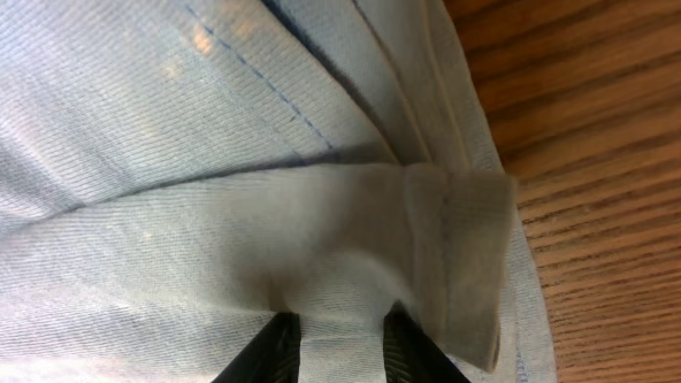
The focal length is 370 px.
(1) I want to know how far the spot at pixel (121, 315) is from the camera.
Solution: 9.6 cm
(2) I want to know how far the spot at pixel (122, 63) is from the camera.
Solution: 6.6 cm
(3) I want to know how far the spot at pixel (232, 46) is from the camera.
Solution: 6.4 cm
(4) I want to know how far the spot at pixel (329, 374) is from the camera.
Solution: 10.5 cm
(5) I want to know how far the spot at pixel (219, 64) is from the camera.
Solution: 6.5 cm
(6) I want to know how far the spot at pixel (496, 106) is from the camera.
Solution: 6.9 cm
